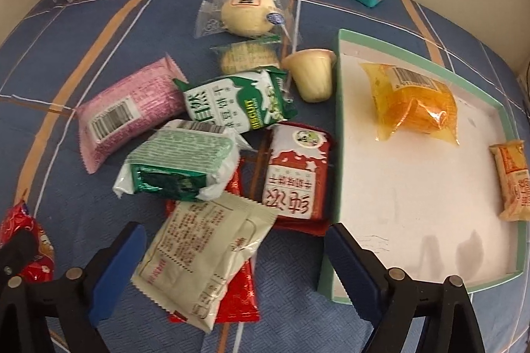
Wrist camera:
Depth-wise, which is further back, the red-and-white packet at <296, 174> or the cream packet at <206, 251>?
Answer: the red-and-white packet
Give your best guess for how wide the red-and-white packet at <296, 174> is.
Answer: 0.039 m
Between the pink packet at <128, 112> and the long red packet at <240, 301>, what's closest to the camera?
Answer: the long red packet
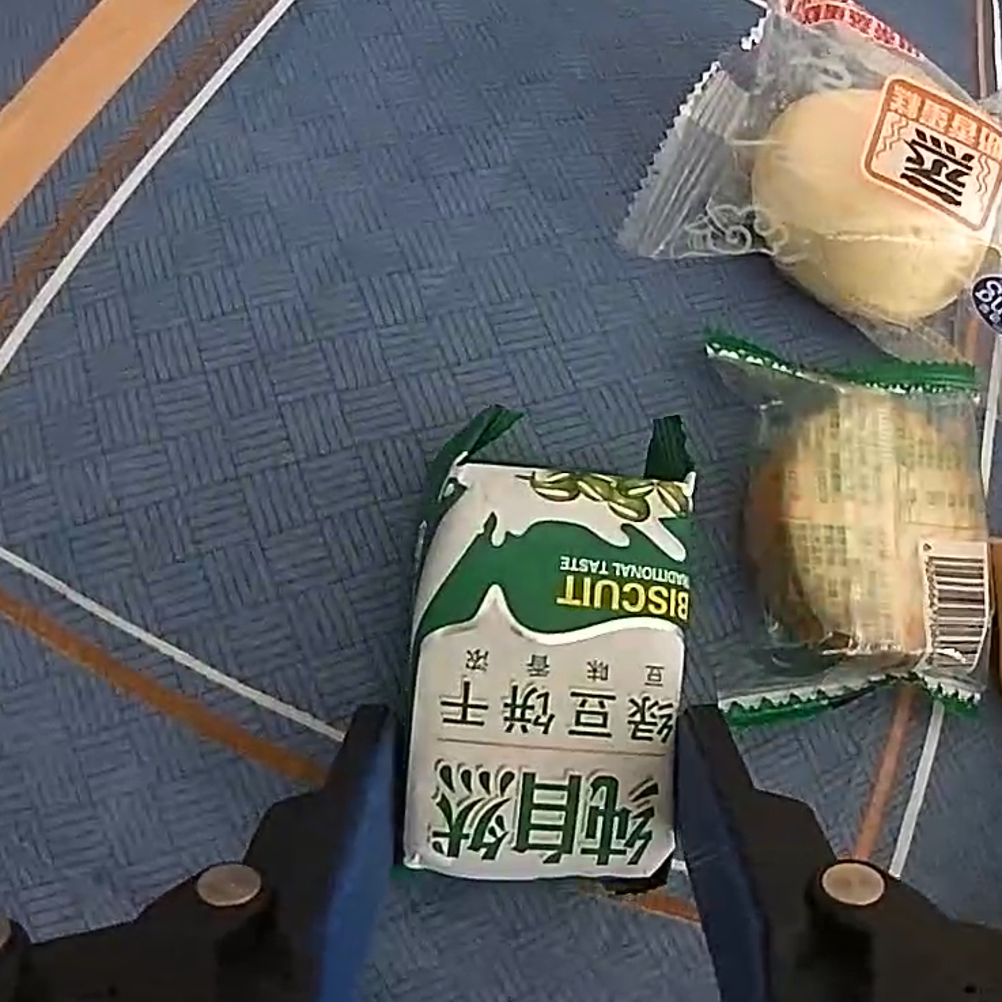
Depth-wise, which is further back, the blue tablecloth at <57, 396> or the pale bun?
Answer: the pale bun
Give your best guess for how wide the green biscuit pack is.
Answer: 0.039 m
